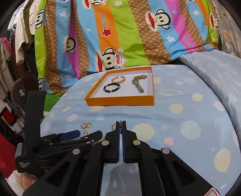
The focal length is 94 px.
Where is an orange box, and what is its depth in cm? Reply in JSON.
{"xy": [120, 101], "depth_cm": 24.9}
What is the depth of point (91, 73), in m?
0.62
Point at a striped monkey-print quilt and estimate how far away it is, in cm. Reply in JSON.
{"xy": [120, 30], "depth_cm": 50.6}
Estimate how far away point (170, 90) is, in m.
0.26
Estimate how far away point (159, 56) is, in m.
0.46
